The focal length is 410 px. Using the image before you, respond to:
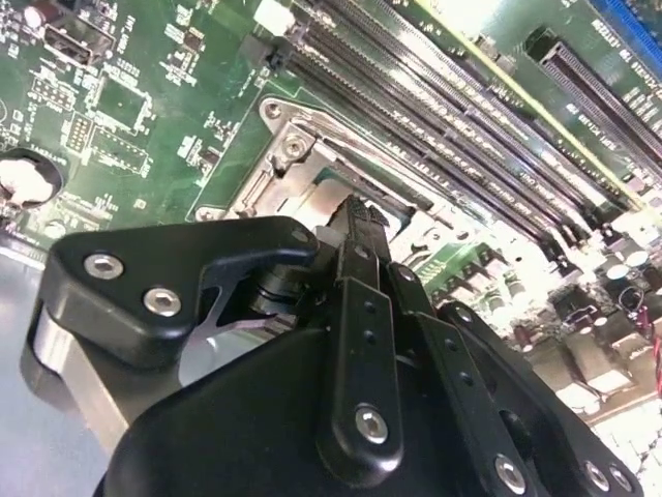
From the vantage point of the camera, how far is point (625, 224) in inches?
6.20

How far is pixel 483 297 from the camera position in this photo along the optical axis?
0.20 m

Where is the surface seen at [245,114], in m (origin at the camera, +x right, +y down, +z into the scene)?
(-0.030, -0.047, 0.145)

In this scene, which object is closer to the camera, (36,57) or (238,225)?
(238,225)

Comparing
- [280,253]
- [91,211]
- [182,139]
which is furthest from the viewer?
[91,211]

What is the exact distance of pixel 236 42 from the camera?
13.1cm

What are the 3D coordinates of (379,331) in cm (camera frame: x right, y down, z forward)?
(1.0, 1.8, 8.5)

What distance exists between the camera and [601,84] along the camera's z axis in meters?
0.13

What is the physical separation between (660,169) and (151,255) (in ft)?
0.56

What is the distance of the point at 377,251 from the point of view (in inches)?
5.38

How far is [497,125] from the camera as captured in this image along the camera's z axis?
143 mm

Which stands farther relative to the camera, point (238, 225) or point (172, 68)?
point (172, 68)

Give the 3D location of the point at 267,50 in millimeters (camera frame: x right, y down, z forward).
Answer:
(-17, -55, 115)

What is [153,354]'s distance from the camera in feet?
0.22

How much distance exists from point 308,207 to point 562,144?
9.6 centimetres

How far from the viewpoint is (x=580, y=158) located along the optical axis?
151 millimetres

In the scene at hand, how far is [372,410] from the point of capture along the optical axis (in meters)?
0.07

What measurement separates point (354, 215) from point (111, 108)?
0.10 metres

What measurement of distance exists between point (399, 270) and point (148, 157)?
10.4 cm

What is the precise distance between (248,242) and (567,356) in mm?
190

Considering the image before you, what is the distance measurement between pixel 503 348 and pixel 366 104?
88 mm

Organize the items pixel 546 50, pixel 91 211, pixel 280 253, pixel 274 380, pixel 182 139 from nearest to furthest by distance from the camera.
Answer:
pixel 274 380, pixel 280 253, pixel 546 50, pixel 182 139, pixel 91 211
